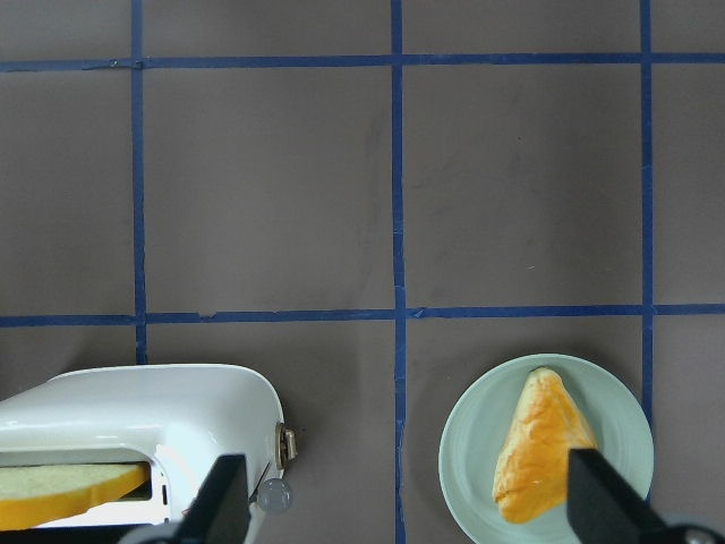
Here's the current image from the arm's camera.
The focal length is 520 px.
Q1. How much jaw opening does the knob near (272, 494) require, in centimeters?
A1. 2.3 cm

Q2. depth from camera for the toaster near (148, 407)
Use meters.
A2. 0.360 m

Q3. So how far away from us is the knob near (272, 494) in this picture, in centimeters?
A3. 35.7 cm

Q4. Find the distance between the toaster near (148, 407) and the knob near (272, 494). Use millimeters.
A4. 104 mm

